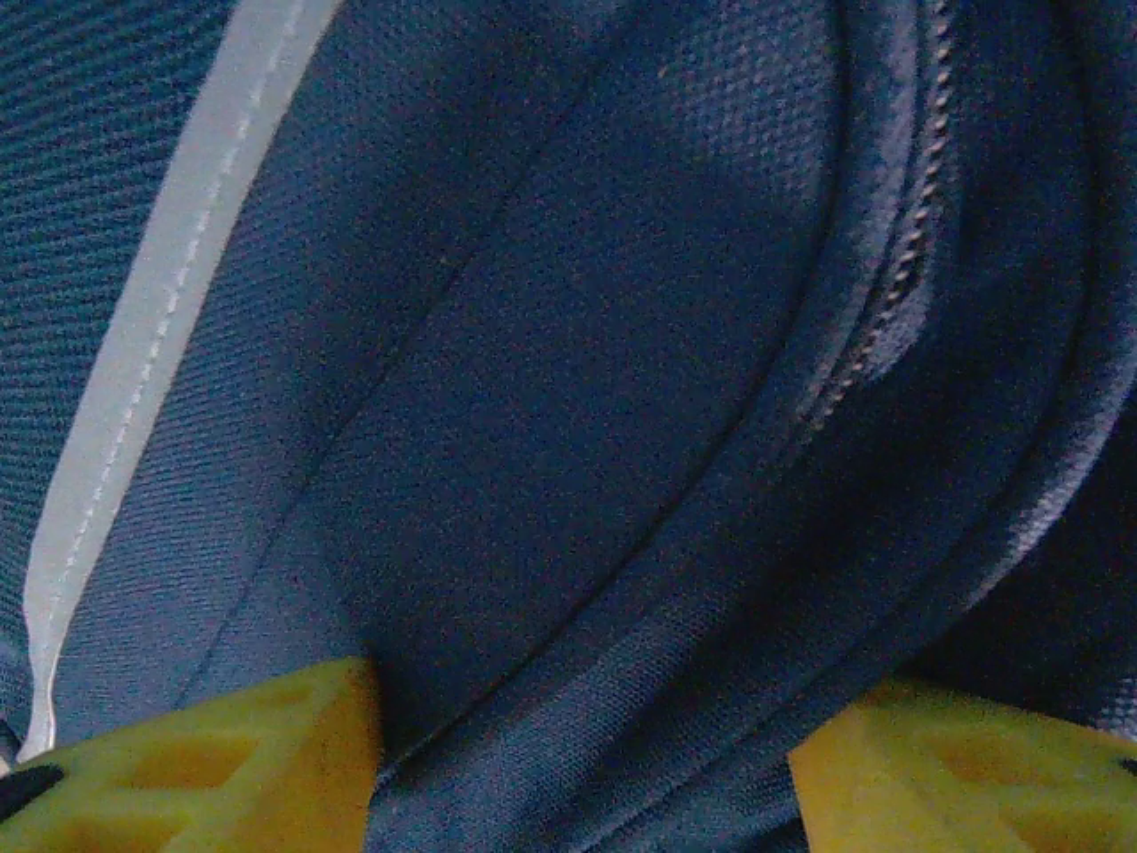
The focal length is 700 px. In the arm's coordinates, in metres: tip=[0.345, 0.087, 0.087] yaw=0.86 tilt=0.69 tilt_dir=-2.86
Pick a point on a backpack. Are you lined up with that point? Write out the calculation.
Backpack: pixel (533, 356)
Going straight down, the gripper lands at: (581, 691)
Gap right in the picture: about 0.003 m
Gap up in the picture: about 0.044 m
Picture right, in the arm's axes = (cos(yaw), sin(yaw)) = (cos(0.86), sin(0.86)) = (0.652, 0.758)
Picture up, in the arm's axes = (-sin(yaw), cos(yaw)) = (-0.758, 0.652)
Move = gap right * picture right + gap up * picture up = 0.003 * (0.652, 0.758) + 0.044 * (-0.758, 0.652) = (-0.031, 0.031) m
New position = tip + move = (0.345, 0.087) + (-0.031, 0.031) = (0.314, 0.118) m
Length of the move = sqrt((-0.031)^2 + 0.031^2) = 0.044 m
Lined up (within 0.02 m)? 0.044 >= 0.02, so no
